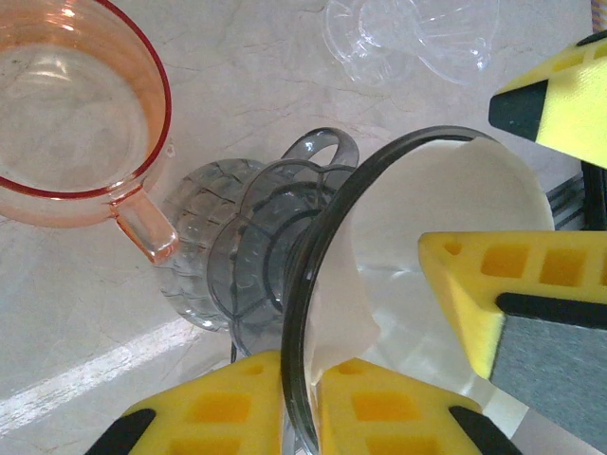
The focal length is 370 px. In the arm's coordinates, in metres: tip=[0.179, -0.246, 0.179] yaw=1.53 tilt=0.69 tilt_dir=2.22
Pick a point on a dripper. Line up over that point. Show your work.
Dripper: pixel (251, 256)
Going straight down, the gripper lands at: (157, 279)
Offset right in the image: about 0.017 m
Offset up in the image: about 0.022 m
Image right, in the arm's axes = (cos(yaw), sin(yaw)) = (cos(1.53), sin(1.53)) = (0.041, 0.999)
Image up, in the arm's axes = (-sin(yaw), cos(yaw)) = (-0.999, 0.041)
Move = offset right * image right + offset up * image up = 0.017 * (0.041, 0.999) + 0.022 * (-0.999, 0.041) = (-0.021, 0.018) m
Target = tip + move = (0.179, -0.246) + (-0.021, 0.018) = (0.158, -0.228) m
Distance to move = sqrt((-0.021)^2 + 0.018^2) = 0.028 m
Lined up before moving (within 0.02 m)? 0.028 >= 0.02, so no
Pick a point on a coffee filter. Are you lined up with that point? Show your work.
Coffee filter: pixel (446, 209)
Going straight down, the gripper lands at: (157, 279)
Offset right in the image: about 0.058 m
Offset up in the image: about 0.040 m
Image right, in the arm's axes = (cos(yaw), sin(yaw)) = (cos(1.53), sin(1.53)) = (0.041, 0.999)
Image up, in the arm's axes = (-sin(yaw), cos(yaw)) = (-0.999, 0.041)
Move = offset right * image right + offset up * image up = 0.058 * (0.041, 0.999) + 0.040 * (-0.999, 0.041) = (-0.038, 0.060) m
Target = tip + move = (0.179, -0.246) + (-0.038, 0.060) = (0.141, -0.186) m
Distance to move = sqrt((-0.038)^2 + 0.060^2) = 0.071 m
Lined up (within 0.02 m)? 0.071 >= 0.02, so no
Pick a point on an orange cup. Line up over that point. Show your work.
Orange cup: pixel (66, 104)
Going straight down, the gripper lands at: (157, 279)
Offset right in the image: about -0.046 m
Offset up in the image: about 0.099 m
Image right, in the arm's axes = (cos(yaw), sin(yaw)) = (cos(1.53), sin(1.53)) = (0.041, 0.999)
Image up, in the arm's axes = (-sin(yaw), cos(yaw)) = (-0.999, 0.041)
Move = offset right * image right + offset up * image up = -0.046 * (0.041, 0.999) + 0.099 * (-0.999, 0.041) = (-0.101, -0.042) m
Target = tip + move = (0.179, -0.246) + (-0.101, -0.042) = (0.078, -0.288) m
Distance to move = sqrt((-0.101)^2 + (-0.042)^2) = 0.109 m
Lined up before moving (within 0.02 m)? 0.109 >= 0.02, so no
